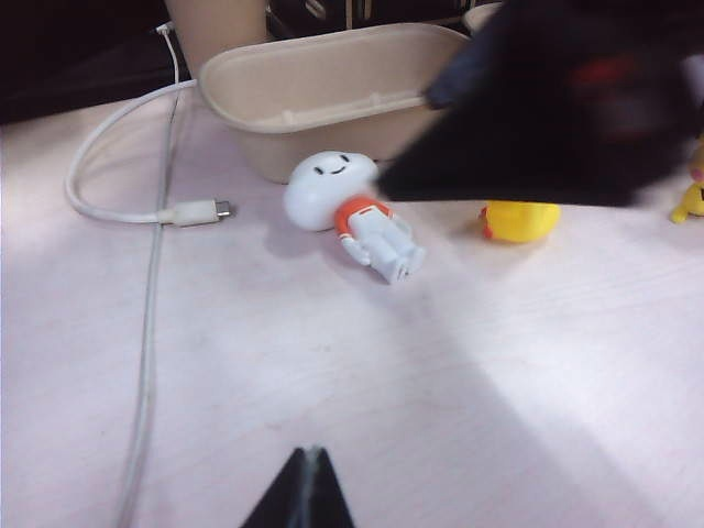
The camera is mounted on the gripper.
Distance from camera: which is greater, pixel (x=428, y=279) or pixel (x=384, y=62)?
It's pixel (x=384, y=62).
